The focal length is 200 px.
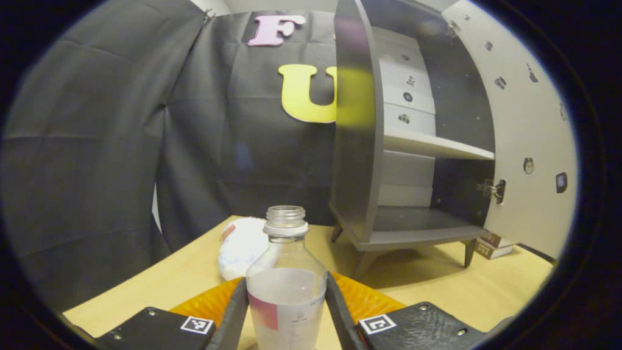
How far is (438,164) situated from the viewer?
0.59 meters

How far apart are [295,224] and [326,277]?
2.17 inches

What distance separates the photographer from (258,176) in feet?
2.44

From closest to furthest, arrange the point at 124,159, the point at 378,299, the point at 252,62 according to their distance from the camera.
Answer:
the point at 378,299
the point at 124,159
the point at 252,62

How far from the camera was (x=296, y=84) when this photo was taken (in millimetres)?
745

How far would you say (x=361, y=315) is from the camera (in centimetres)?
7.6

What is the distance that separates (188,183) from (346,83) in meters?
0.72

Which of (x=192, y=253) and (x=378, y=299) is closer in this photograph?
(x=378, y=299)

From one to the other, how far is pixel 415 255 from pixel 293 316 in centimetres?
53.3

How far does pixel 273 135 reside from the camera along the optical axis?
0.74 meters

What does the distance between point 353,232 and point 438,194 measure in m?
0.44

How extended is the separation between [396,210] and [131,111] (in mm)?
1021

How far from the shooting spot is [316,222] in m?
0.78

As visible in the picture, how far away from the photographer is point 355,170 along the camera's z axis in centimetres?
38.7

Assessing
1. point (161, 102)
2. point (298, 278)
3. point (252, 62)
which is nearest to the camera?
point (298, 278)

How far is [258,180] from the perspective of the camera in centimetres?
74.7

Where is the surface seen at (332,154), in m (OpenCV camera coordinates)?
(0.087, -0.090, 0.754)

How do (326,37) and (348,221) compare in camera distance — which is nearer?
(348,221)

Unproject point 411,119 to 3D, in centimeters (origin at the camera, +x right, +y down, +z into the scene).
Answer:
(36.1, -22.0, 60.2)

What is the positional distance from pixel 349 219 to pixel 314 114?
0.52 m

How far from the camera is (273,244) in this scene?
0.405ft

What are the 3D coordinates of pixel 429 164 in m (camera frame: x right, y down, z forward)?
(0.427, -0.045, 0.604)

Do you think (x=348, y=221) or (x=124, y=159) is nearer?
(x=348, y=221)
